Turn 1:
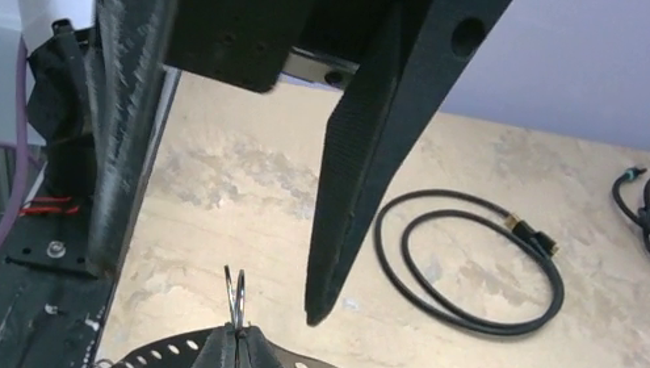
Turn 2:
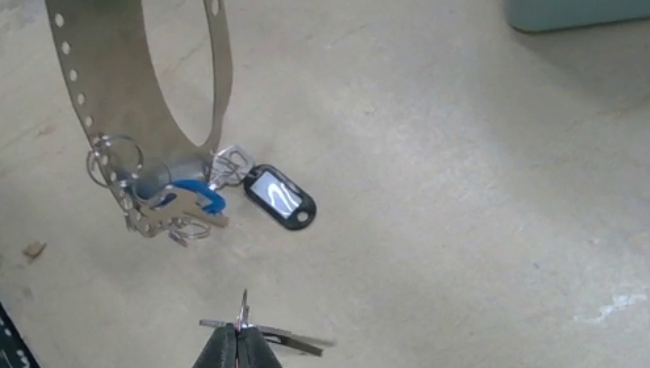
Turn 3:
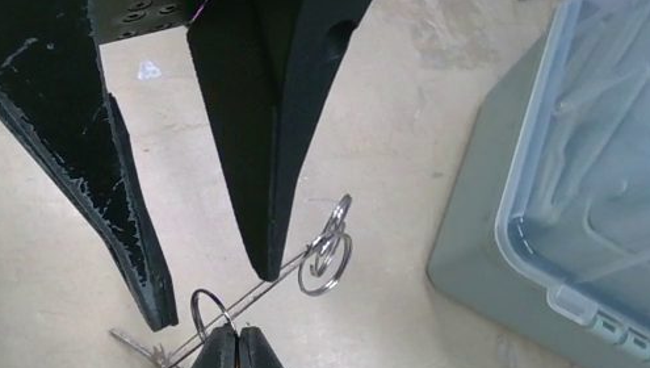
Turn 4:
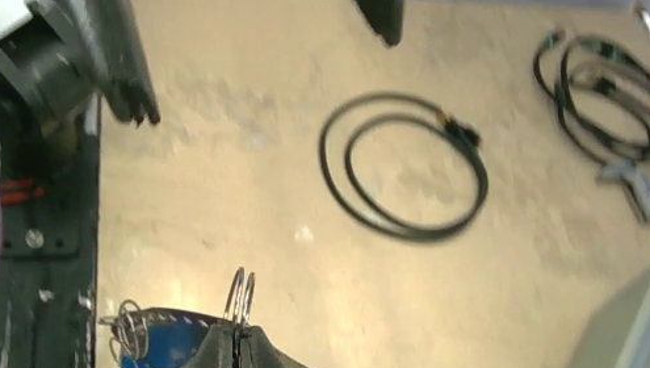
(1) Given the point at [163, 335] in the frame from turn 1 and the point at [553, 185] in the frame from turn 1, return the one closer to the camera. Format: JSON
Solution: {"result": "point at [163, 335] in the frame from turn 1"}
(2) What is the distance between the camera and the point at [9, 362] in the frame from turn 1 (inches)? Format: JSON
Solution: {"result_in": 13.1}
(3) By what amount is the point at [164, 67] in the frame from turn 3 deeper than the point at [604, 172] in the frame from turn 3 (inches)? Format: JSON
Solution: {"result_in": 4.5}
